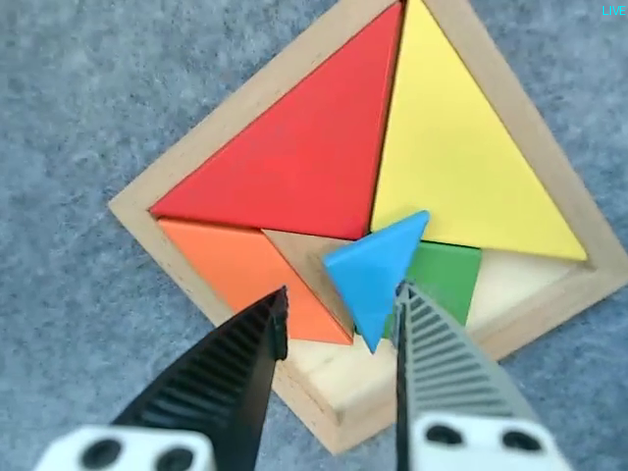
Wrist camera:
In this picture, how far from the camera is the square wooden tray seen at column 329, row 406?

Approximately 164 mm

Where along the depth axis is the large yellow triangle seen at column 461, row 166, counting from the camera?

Approximately 133 mm

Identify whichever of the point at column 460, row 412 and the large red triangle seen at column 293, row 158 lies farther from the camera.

The large red triangle seen at column 293, row 158

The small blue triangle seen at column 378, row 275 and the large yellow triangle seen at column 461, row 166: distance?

Approximately 41 mm

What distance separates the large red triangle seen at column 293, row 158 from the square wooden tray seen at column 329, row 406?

Approximately 92 mm

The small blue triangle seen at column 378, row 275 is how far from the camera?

Approximately 133 mm

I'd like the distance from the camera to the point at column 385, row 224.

Approximately 138 mm

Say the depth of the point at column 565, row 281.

Approximately 147 mm

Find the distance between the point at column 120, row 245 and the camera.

Approximately 155 mm

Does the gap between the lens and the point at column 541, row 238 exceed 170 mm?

No

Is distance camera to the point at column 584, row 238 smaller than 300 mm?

Yes

